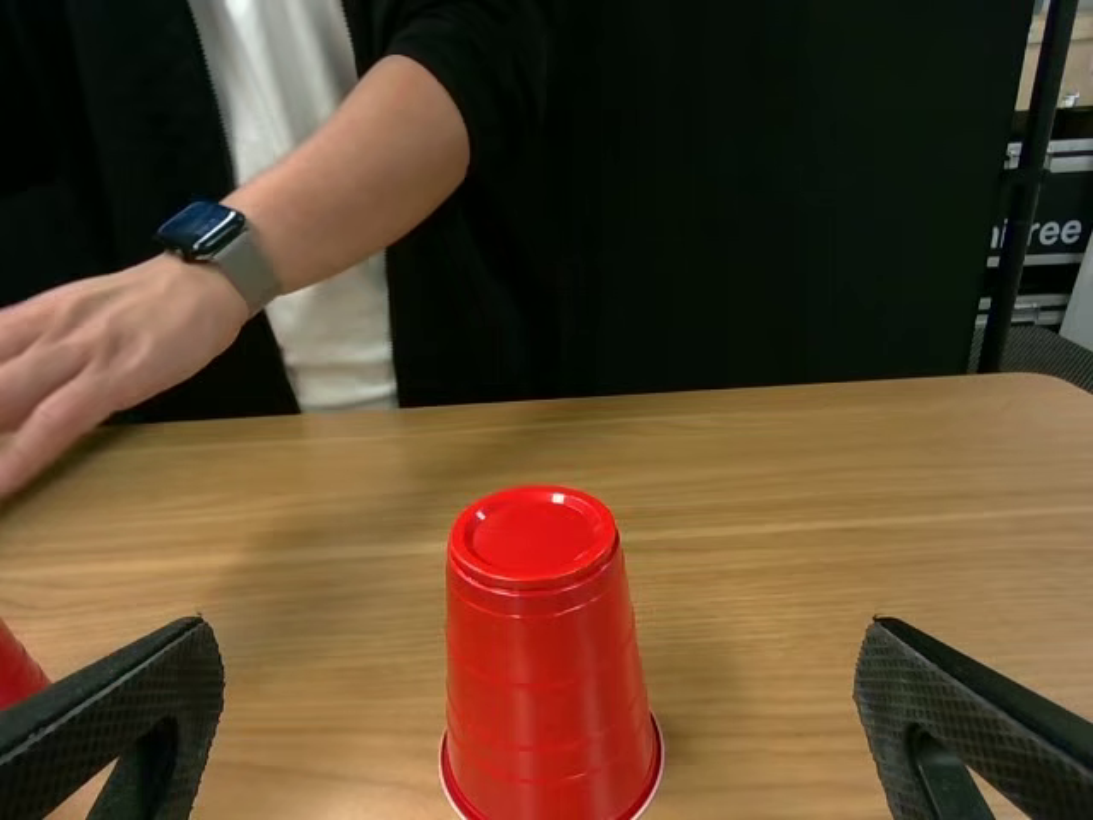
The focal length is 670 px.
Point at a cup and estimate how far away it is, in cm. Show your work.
Location: (552, 738)
Edge pixels: (448, 653), (637, 653)
Apparent size = 637 − 448 = 189 px
Actual size ≈ 7.0 cm
Depth = focal length × actual size ÷ apparent size = 670 × 7.0 ÷ 189 = 24.8 cm
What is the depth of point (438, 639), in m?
0.354
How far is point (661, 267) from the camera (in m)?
0.743
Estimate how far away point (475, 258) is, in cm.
64.0
